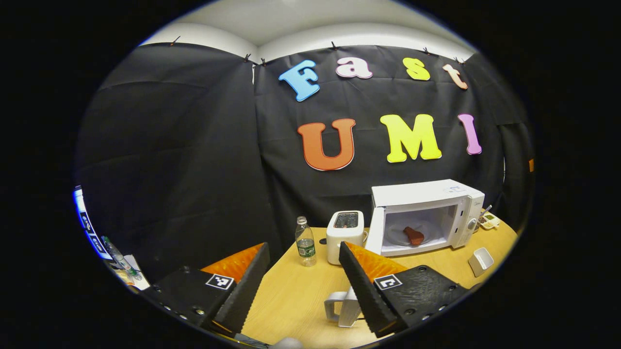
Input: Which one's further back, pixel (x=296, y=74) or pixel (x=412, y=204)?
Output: pixel (x=296, y=74)
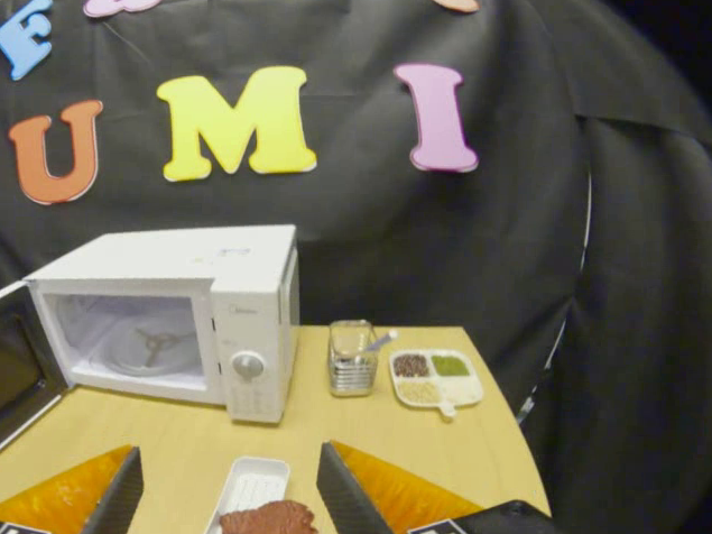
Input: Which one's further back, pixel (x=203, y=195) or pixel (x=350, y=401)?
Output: pixel (x=203, y=195)
